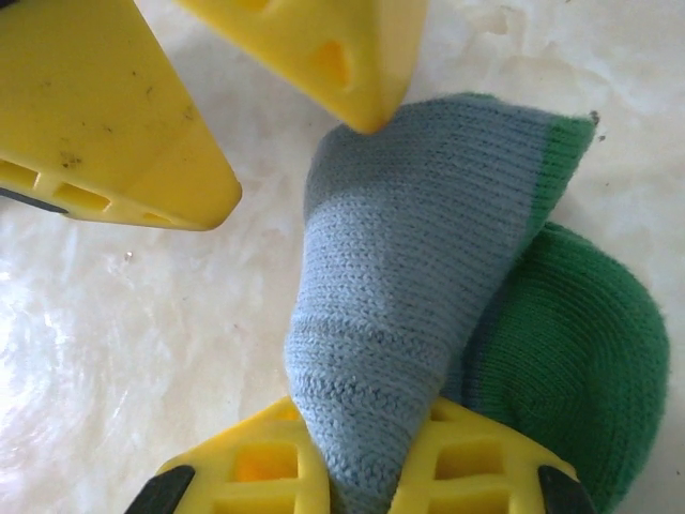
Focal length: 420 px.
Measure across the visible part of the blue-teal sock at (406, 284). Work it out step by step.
Physical size ≈ 3.7 cm
Edges: (306, 229), (476, 323)
Apparent size = √((476 - 306)² + (323 - 229)²) = 194 px
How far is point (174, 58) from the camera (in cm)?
22.4
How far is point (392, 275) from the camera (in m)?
0.070
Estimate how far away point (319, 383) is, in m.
0.067
